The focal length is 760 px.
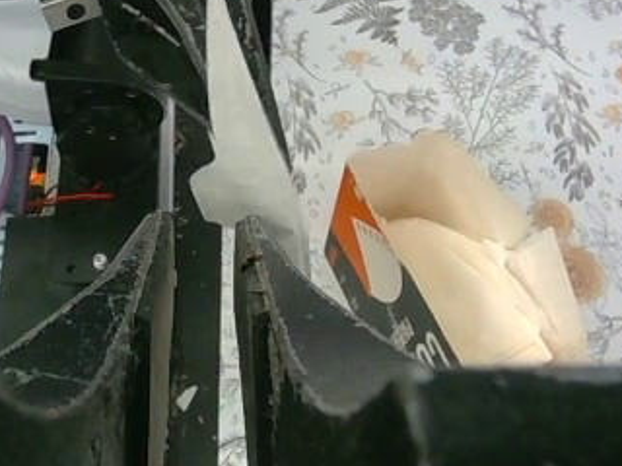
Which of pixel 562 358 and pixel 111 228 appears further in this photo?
pixel 111 228

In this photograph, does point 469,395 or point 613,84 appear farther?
point 613,84

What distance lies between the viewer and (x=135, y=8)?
210mm

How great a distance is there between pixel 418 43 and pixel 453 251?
0.23m

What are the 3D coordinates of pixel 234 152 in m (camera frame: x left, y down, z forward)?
(0.018, -0.019, 0.181)

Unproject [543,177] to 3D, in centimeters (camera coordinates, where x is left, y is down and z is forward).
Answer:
(-16.2, -4.0, 55.8)

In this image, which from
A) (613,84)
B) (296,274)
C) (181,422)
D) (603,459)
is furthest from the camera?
(613,84)

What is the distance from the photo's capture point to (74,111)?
1.344 feet

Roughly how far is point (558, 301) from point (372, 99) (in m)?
0.23

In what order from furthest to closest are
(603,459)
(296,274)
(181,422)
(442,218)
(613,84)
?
(613,84)
(181,422)
(442,218)
(296,274)
(603,459)

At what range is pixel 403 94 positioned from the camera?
22.72 inches

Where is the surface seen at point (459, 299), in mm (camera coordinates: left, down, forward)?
(-75, 33, 412)

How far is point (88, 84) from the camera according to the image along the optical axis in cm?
39.1

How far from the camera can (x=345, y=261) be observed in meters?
0.48

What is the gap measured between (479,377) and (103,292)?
0.249 feet

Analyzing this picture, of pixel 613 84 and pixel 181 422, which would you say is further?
pixel 613 84

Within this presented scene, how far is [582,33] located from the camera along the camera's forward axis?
612 millimetres

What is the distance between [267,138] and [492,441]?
0.15 meters

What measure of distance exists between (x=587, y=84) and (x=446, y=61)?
0.346ft

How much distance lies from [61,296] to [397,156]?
235 millimetres

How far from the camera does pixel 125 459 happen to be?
0.215 ft

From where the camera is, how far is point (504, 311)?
403 millimetres

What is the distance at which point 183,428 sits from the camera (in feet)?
1.57
